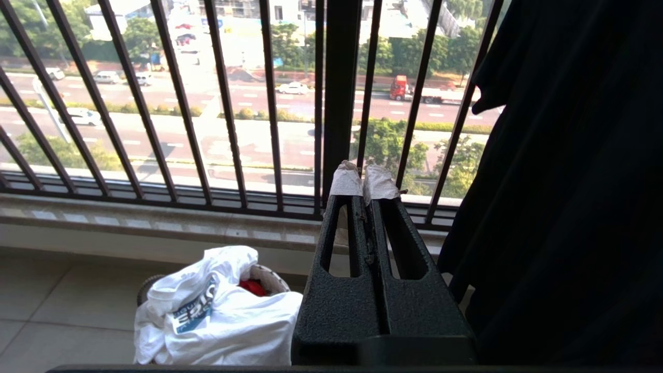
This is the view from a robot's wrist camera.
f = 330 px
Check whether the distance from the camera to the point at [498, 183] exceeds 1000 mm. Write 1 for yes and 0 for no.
0

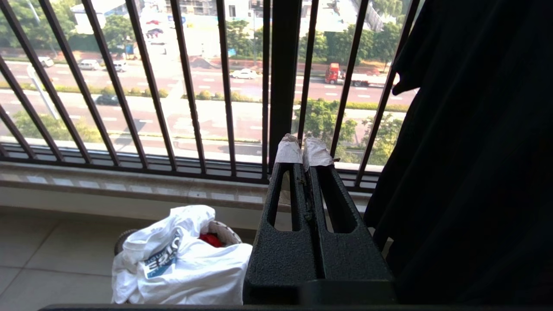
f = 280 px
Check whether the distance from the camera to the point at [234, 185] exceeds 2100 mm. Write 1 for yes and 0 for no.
0

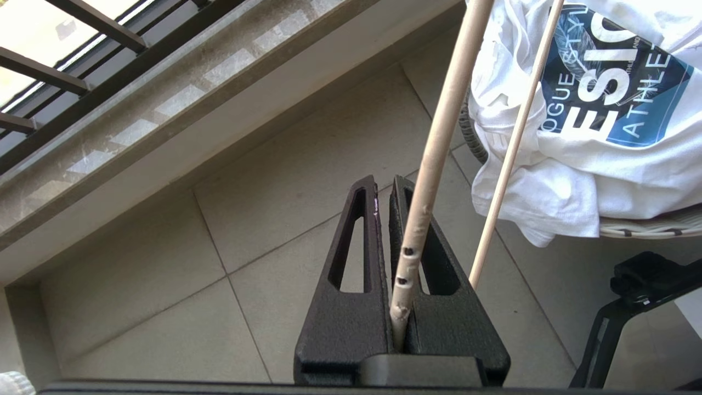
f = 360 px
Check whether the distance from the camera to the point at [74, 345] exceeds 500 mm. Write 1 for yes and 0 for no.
1

